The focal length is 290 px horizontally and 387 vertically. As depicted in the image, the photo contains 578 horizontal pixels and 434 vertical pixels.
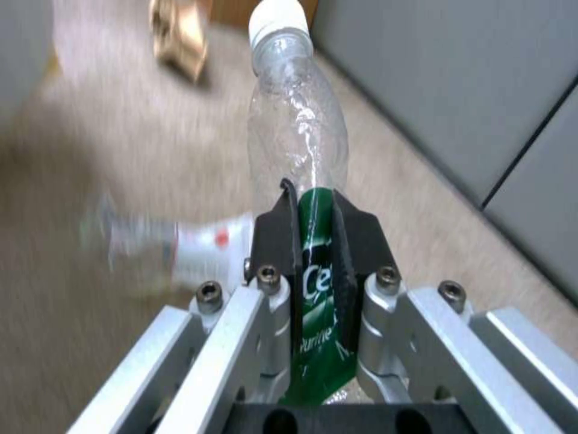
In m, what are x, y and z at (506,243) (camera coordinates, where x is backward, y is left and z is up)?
(-0.536, -0.400, -0.033)

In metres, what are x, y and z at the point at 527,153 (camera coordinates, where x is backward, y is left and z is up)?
(-0.482, -0.397, 0.082)

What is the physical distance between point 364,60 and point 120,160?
0.575 m

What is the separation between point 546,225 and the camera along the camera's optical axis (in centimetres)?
48.8

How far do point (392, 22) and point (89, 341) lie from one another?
2.226 ft

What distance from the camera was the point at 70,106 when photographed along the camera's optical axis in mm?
333

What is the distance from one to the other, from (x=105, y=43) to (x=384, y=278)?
51.2cm

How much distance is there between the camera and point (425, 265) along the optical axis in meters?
0.402

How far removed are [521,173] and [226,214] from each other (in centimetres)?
50.1

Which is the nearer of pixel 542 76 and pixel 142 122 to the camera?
pixel 142 122

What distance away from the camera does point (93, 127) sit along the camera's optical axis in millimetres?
326

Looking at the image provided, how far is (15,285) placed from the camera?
204 millimetres

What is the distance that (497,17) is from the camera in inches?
19.09

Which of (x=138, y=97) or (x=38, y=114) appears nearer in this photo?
(x=38, y=114)

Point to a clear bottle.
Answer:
[298, 138]

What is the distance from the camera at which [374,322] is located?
0.284 ft

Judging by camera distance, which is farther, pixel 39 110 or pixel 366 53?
pixel 366 53

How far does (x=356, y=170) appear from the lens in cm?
49.2
